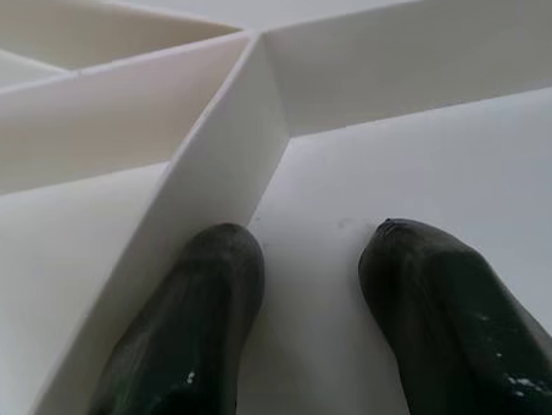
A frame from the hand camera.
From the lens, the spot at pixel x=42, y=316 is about 4.3 in away.
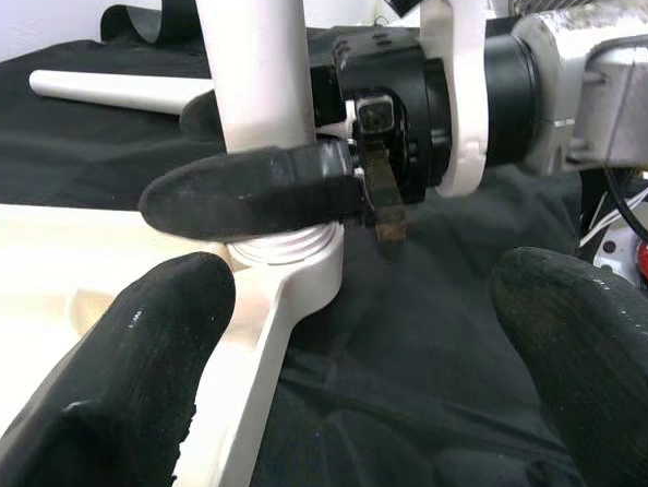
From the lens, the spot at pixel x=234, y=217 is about 5.1 in away.
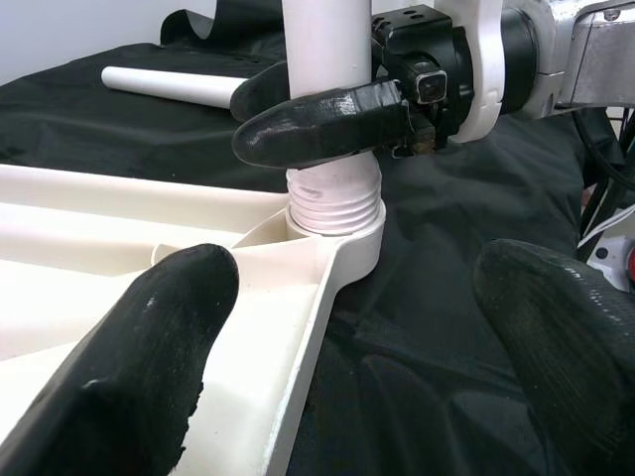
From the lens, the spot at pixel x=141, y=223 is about 9.2 in away.
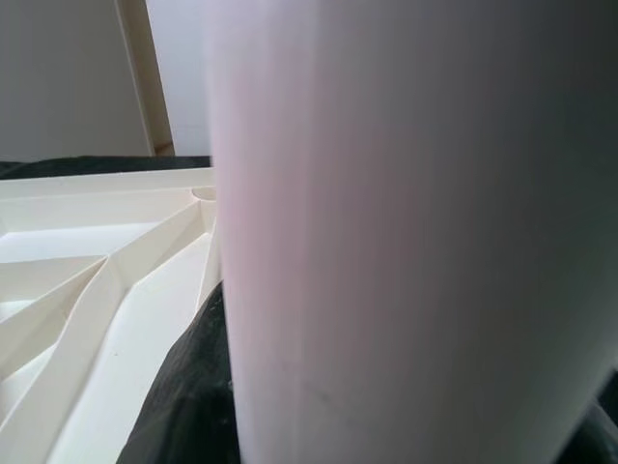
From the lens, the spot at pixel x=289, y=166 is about 2.4 in away.
